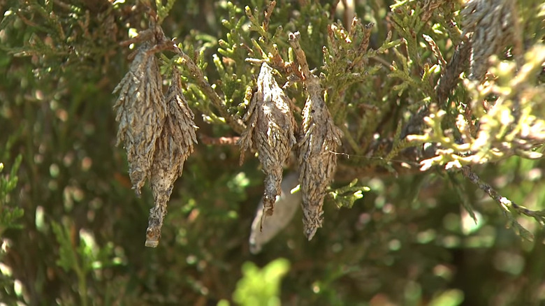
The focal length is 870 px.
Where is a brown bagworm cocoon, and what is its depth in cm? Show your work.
Pixel: (269, 133)
Endpoints: (262, 225), (266, 63)
Span in the image = √((266 - 262)² + (225 - 63)²) = 162 px
Real span ≈ 4.1 cm
Depth = focal length × real span / span in the image = 870 × 4.1 / 162 = 22.0 cm
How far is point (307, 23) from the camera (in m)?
0.26
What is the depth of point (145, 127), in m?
0.21
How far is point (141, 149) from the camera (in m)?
0.21
